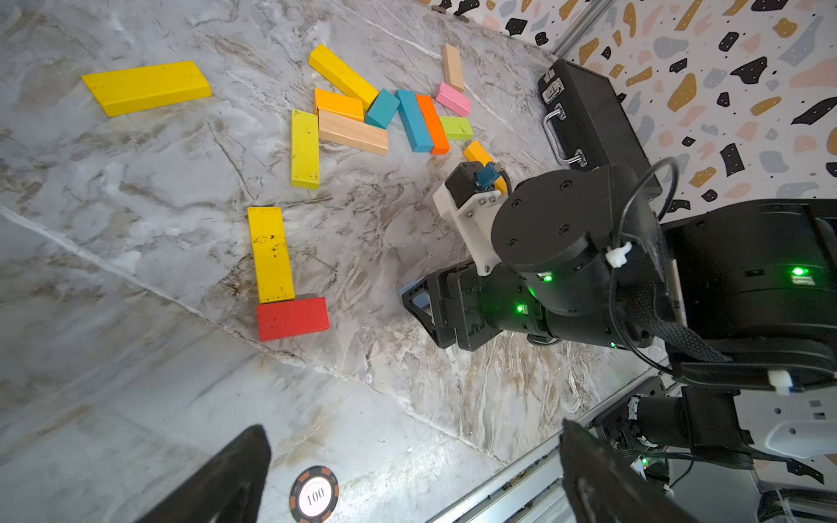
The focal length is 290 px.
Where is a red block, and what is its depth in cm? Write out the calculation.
Pixel: (292, 318)
Edge pixels: (289, 301), (295, 335)
Size in pixels = sqrt((295 - 289)**2 + (335 - 301)**2) = 35 px
Actual size ~ 3.0 cm
Distance = focal length * actual size / size in pixels = 290 * 3.0 / 35 = 24.9 cm
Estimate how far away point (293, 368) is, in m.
0.269
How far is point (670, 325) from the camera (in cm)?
14.9
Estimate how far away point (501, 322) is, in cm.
24.3
